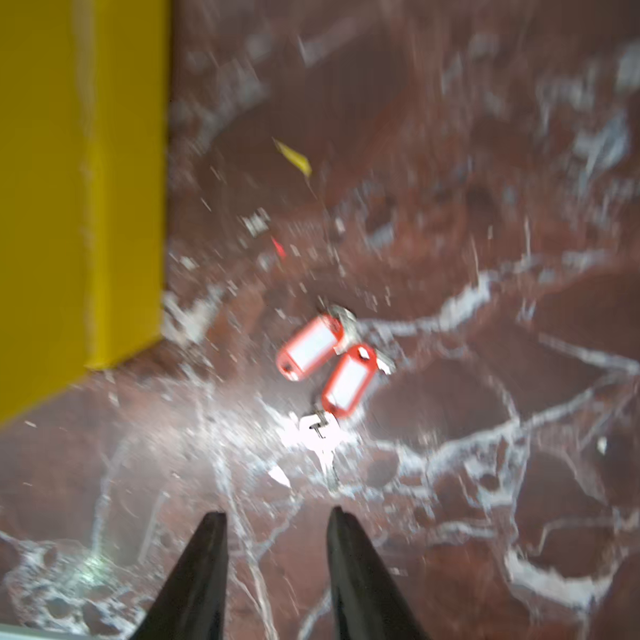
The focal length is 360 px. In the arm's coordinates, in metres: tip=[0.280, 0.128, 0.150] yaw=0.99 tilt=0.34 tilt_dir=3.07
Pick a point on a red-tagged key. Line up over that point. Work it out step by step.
Red-tagged key: pixel (360, 363)
Where the gripper would land: (314, 367)
Gap right in the picture ≈ 0.028 m
Gap up in the picture ≈ 0.004 m
Picture right, in the arm's axes = (cos(yaw), sin(yaw)) = (cos(0.99), sin(0.99)) = (0.549, 0.836)
Picture up, in the arm's axes = (-sin(yaw), cos(yaw)) = (-0.836, 0.549)
Move = gap right × picture right + gap up × picture up = 0.028 × (0.549, 0.836) + 0.004 × (-0.836, 0.549) = (0.012, 0.026) m
Goal = tip + move = (0.280, 0.128) + (0.012, 0.026) = (0.292, 0.154) m
Length of the move = √(0.012² + 0.026²) = 0.029 m
Lined up before the move (within 0.02 m)? 0.029 ≥ 0.02, so no
